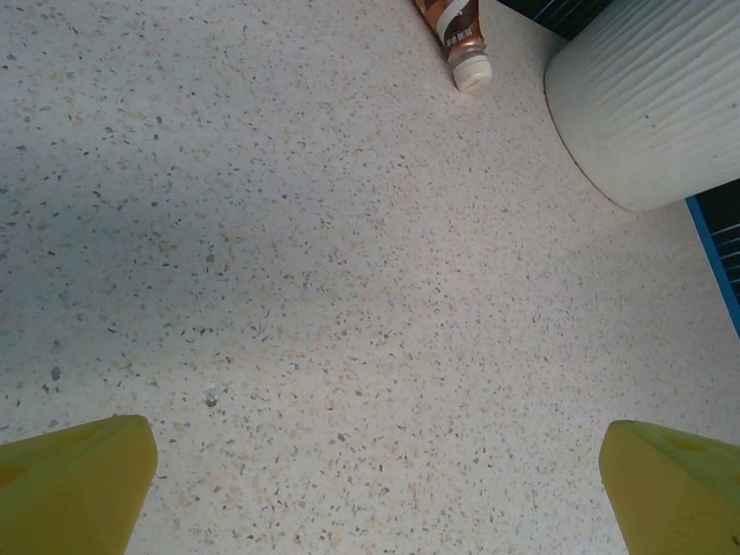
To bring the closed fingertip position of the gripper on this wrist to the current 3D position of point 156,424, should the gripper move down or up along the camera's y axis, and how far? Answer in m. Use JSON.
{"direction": "down", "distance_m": 0.031}

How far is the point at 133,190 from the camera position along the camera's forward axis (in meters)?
0.226

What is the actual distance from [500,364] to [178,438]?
21.6cm

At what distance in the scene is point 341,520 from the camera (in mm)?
225

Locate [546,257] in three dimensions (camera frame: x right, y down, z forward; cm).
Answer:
(15.5, -1.7, 39.5)

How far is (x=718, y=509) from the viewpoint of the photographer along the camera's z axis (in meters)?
0.063

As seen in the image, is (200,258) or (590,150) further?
(590,150)

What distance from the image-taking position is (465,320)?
0.318 m

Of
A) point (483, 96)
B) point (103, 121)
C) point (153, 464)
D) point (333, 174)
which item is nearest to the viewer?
point (153, 464)

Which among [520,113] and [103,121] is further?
[520,113]

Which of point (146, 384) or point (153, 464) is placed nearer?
point (153, 464)

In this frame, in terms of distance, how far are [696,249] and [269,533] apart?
623mm

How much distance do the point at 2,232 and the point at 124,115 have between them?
3.36 inches

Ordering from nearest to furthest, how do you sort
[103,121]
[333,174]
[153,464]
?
[153,464] < [103,121] < [333,174]

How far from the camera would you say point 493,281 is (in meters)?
0.347

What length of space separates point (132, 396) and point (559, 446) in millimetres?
282

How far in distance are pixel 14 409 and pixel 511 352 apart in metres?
0.290

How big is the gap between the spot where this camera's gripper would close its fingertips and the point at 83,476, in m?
0.052

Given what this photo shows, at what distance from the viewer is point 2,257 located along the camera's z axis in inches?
7.39

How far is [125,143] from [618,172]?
1.469ft

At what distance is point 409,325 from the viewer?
0.290 m

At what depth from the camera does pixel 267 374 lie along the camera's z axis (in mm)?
231

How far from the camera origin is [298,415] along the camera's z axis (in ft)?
0.762

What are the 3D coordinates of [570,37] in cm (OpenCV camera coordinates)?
(26.7, -31.8, 59.3)

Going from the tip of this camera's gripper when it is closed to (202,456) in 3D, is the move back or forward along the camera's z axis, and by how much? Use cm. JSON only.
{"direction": "forward", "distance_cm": 11.0}

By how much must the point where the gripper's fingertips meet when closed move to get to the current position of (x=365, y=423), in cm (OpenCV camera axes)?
(-0.3, 4.8, 15.8)

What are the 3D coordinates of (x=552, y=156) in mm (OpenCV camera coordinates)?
(188, -124, 461)
